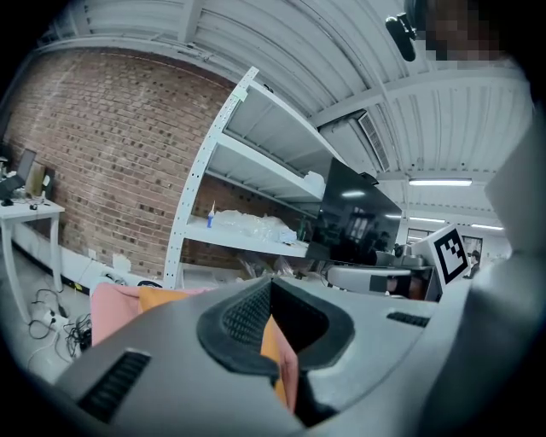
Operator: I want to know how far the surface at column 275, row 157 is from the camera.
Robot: 132.4 centimeters.
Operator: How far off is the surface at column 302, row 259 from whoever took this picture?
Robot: 180.1 centimeters.
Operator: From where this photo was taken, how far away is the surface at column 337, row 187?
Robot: 82.1 centimeters.
